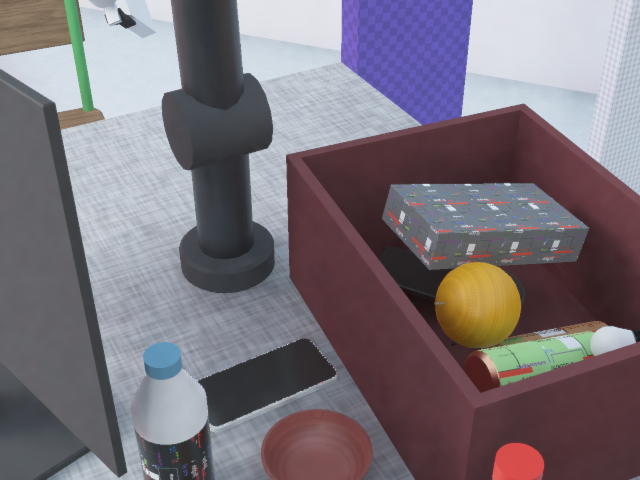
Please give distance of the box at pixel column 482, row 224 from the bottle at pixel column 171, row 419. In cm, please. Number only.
34.4
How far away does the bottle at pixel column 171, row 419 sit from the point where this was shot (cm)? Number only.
73.8
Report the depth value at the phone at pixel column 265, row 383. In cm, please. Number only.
93.8
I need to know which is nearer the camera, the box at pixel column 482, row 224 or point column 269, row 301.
box at pixel column 482, row 224
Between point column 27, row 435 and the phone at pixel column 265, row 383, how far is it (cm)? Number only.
23.6
